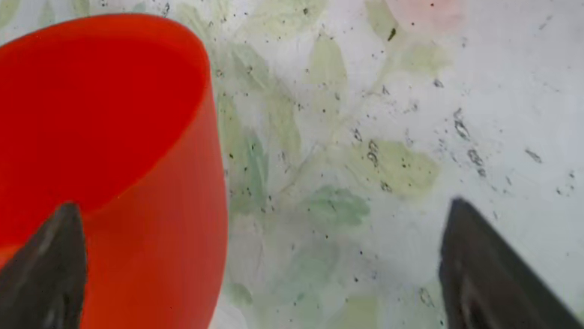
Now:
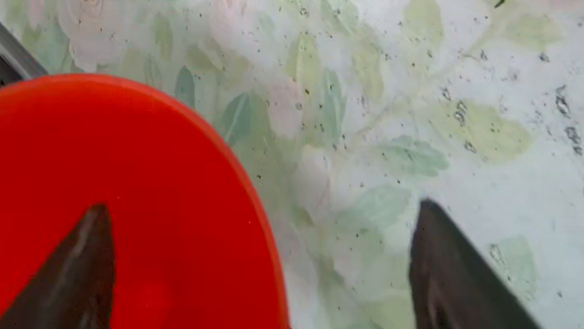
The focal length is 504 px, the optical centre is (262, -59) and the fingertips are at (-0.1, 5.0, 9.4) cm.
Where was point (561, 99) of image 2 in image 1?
[459, 123]
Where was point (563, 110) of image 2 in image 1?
[462, 133]
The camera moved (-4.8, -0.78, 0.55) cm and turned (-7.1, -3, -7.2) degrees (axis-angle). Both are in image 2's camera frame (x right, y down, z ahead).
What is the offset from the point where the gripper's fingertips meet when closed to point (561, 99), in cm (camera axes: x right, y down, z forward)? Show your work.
Match in image 1: (459, 123)
Lens distortion: small
Without the rotation = (459, 123) rotated by (7.1, 3, 7.2) degrees = (461, 82)
Parallax in x = 461 - 561 = -100 px
Pixels from centre = 461 - 262 = 199 px
Depth = (focal length · move right - pixels from centre · move ahead) / parallax = (504 · (-4.8) - 199 · 0.55) / (-100) = (-2419.2 - 109.45) / (-100) = -2528.65 / (-100) = 25.3 cm
Right of the camera ≈ 15.0 cm
Down from the camera ≈ 7.4 cm
From the fingertips = (right, down, depth) - fingertips = (15.0, 7.4, 25.3) - (-0.1, 5.0, 9.4) = (15.1, 2.4, 15.9) cm
Would closing now pinch that exact spot? no
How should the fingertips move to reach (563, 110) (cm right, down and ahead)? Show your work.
Match in image 1: (462, 133)
Lens distortion: small
Without the rotation = (462, 133) rotated by (7.1, 3, 7.2) degrees = (463, 92)
Parallax in x = 463 - 563 = -100 px
Pixels from centre = 463 - 262 = 201 px
Depth = (focal length · move right - pixels from centre · move ahead) / parallax = (504 · (-4.8) - 201 · 0.55) / (-100) = (-2419.2 - 110.55) / (-100) = -2529.75 / (-100) = 25.3 cm
Right of the camera ≈ 15.1 cm
Down from the camera ≈ 7.9 cm
From the fingertips = (right, down, depth) - fingertips = (15.1, 7.9, 25.3) - (-0.1, 5.0, 9.4) = (15.2, 2.9, 15.9) cm
Would closing now pinch that exact spot? no
